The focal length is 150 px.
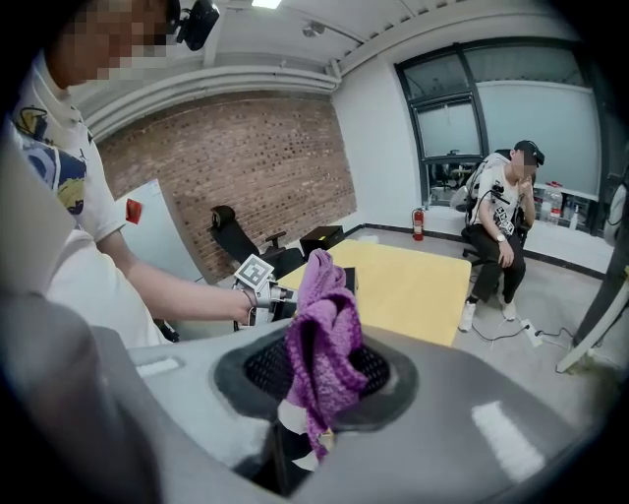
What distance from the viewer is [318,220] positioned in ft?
7.411

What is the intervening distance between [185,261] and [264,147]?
1.560m

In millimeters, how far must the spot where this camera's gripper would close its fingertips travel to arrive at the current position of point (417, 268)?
480

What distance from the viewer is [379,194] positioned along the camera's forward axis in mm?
2194

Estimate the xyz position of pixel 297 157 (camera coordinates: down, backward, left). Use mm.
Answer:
(-1271, -1842, 323)

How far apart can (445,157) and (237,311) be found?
251.4 centimetres

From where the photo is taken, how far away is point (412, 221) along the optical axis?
1.979 metres

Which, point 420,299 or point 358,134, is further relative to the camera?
point 358,134

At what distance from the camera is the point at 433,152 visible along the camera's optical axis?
1.515 metres

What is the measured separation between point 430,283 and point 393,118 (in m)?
2.210

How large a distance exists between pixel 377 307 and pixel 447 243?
196.3cm

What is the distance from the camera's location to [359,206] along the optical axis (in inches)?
103.22

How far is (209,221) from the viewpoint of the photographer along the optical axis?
141.6cm

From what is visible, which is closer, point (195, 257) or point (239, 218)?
point (195, 257)

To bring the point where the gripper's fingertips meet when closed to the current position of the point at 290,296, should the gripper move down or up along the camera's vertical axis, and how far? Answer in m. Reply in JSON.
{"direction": "down", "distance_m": 0.053}

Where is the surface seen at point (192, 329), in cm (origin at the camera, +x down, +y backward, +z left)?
(68.3, -96.0, 111.4)

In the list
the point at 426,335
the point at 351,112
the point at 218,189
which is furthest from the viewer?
the point at 351,112

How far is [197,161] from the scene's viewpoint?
3.868 feet

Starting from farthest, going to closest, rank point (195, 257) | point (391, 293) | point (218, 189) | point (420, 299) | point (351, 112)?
point (351, 112) → point (218, 189) → point (195, 257) → point (391, 293) → point (420, 299)

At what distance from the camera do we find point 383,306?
360 millimetres

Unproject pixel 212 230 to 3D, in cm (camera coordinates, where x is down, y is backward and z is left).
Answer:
(-14.6, -96.2, 80.5)

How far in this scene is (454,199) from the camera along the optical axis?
1.191 meters

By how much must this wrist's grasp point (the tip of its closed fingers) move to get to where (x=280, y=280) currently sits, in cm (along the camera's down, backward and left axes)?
(7.5, -51.7, 16.7)

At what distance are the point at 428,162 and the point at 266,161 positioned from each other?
2163mm

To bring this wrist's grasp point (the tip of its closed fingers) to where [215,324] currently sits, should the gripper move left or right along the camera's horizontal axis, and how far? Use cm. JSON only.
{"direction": "left", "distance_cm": 93.7}

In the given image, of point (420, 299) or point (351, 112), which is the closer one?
point (420, 299)

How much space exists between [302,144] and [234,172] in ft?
3.348
